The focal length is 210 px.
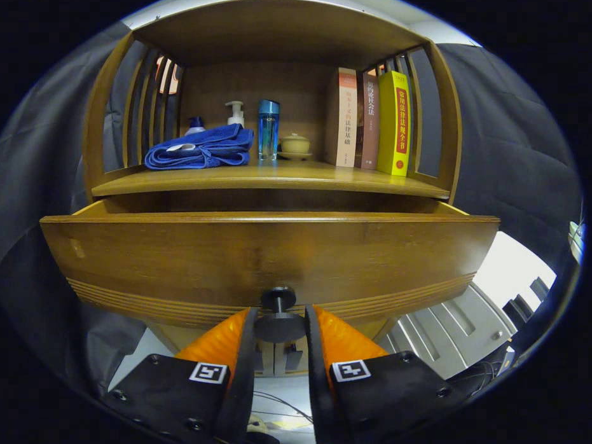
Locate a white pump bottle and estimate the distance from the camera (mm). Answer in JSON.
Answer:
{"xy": [236, 113], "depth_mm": 474}

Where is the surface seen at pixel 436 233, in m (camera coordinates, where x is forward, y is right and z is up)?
(0.169, 0.138, -0.011)

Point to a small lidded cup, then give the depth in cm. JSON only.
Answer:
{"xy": [296, 144], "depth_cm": 49.0}

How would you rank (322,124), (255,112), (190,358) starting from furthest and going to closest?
1. (322,124)
2. (255,112)
3. (190,358)

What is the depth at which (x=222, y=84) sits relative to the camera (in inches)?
17.81

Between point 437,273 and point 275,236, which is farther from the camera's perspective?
point 437,273

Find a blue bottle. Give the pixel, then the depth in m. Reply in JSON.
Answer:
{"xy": [268, 128], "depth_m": 0.486}

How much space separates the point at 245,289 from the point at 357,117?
0.468 meters

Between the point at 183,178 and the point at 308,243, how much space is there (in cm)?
18.8

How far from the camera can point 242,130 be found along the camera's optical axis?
1.315 feet

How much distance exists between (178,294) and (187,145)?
11.44 inches

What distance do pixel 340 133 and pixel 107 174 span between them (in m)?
0.463

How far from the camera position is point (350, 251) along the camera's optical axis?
155mm

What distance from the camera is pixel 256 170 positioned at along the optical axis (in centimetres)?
29.5

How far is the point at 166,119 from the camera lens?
401 millimetres

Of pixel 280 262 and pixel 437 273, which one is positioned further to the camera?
pixel 437 273

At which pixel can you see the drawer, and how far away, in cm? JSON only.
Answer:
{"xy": [266, 256], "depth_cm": 14.5}

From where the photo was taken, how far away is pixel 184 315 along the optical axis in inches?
5.95

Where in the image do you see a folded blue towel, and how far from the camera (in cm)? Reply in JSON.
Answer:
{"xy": [201, 149], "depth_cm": 29.3}

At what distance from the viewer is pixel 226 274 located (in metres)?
0.146

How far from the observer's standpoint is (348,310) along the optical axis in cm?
17.3

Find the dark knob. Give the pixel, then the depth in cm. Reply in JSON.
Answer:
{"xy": [279, 322], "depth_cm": 12.1}

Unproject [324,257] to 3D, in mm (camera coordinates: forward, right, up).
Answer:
(153, 22, -30)
